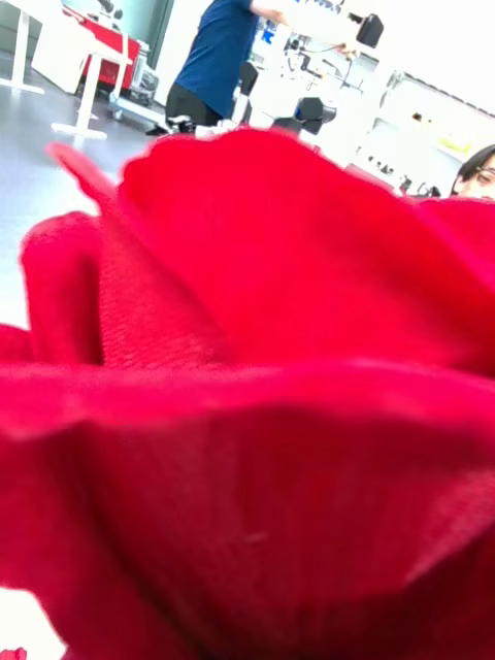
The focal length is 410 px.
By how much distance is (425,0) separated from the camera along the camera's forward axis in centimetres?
403.3

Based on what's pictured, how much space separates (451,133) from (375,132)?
2.728 feet

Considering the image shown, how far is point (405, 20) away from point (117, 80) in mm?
3018

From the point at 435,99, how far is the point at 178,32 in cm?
283.4

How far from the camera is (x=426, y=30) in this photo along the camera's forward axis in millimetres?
4106

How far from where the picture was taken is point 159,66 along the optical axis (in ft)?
14.336

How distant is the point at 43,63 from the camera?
375.9 cm

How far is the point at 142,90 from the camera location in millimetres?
4167

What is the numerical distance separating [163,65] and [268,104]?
322.1 centimetres

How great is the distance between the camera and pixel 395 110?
15.048 ft

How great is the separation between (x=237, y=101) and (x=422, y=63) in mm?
3350

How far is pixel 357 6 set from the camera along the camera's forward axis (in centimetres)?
424.5

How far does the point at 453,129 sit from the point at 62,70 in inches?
156.76

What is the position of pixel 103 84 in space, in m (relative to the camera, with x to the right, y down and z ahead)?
(-1.364, -2.380, 3.860)

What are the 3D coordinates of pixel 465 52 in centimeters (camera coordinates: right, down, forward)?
(222.9, -282.2, 404.6)

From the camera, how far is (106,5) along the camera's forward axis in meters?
3.867

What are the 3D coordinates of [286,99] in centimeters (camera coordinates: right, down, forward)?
(18.4, -104.0, 180.6)

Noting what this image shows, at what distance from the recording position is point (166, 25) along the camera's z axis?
13.762 feet
